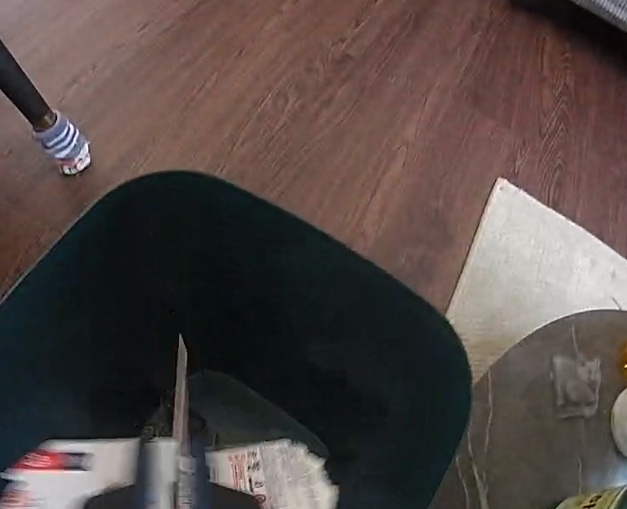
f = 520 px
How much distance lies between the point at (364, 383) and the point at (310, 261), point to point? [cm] 10.3 cm.
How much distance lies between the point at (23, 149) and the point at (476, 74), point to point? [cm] 71.6 cm.
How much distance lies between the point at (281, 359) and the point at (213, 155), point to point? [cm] 34.6 cm.
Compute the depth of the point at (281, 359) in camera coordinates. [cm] 39.7 cm.
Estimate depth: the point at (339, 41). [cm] 80.4 cm.
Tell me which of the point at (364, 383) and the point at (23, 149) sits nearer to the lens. The point at (364, 383).
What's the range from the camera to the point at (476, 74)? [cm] 80.1 cm.
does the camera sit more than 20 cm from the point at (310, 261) Yes.
